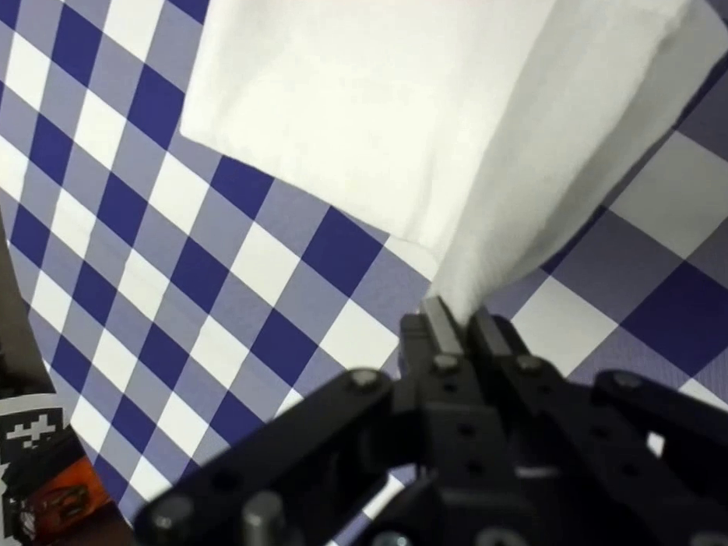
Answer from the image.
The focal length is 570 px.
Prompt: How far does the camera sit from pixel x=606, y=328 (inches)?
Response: About 11.7 inches

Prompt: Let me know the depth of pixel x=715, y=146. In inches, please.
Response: About 9.9 inches

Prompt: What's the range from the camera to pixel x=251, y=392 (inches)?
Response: About 16.6 inches

